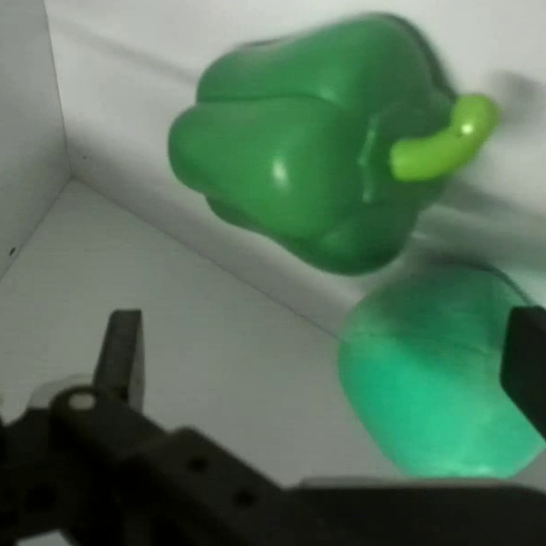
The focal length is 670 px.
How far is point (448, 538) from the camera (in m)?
0.09
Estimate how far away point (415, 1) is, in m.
0.12
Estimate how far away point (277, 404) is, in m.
0.33
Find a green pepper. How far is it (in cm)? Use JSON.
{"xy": [322, 138], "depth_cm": 12.0}
